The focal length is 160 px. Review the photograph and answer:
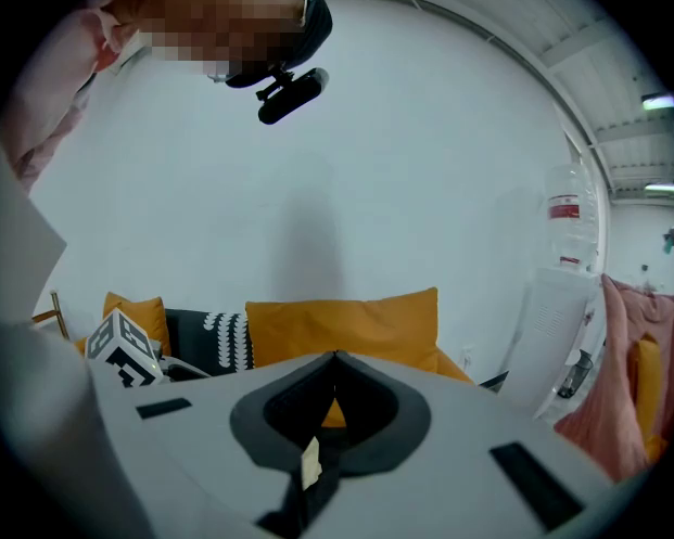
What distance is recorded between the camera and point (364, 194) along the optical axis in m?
0.47

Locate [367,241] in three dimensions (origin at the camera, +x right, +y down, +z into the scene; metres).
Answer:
(0.093, -0.087, 0.493)

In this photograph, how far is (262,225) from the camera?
18.79 inches

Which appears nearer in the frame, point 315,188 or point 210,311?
point 315,188

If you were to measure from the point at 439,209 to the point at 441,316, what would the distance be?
383mm

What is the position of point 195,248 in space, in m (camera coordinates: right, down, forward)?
(-0.507, -0.073, 0.482)

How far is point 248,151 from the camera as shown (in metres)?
0.43

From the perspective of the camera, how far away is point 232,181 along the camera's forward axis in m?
0.45

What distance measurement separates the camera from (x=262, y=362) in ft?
1.25

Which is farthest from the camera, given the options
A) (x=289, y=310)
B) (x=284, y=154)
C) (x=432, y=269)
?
(x=432, y=269)

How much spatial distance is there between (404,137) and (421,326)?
1.934 feet

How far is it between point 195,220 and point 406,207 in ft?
2.37

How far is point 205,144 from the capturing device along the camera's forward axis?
0.41m

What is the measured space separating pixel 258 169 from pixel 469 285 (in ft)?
2.80

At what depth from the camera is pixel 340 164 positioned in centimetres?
45.1

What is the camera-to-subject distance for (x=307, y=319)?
38.3 cm

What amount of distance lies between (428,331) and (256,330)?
43.7cm

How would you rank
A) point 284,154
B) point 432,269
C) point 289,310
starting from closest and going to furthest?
point 289,310, point 284,154, point 432,269

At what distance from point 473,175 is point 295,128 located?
0.66 metres

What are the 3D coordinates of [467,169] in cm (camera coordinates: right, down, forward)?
(48.5, -37.3, 45.4)

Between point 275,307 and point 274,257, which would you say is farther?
point 274,257

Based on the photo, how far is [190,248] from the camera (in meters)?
0.48

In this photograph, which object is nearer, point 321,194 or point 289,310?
point 289,310
